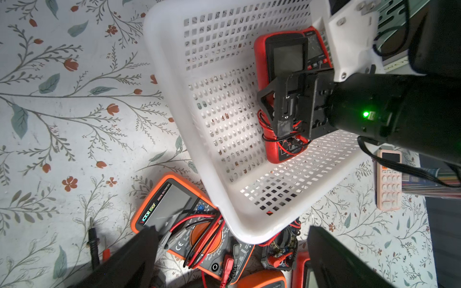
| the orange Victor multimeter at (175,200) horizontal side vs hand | left |
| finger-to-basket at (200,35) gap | 214 millimetres |
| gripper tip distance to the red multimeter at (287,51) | 209 millimetres |
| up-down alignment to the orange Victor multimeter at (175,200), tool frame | down by 69 millimetres |
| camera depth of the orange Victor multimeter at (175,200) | 211 millimetres |
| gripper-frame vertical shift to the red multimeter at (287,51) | up by 94 millimetres |
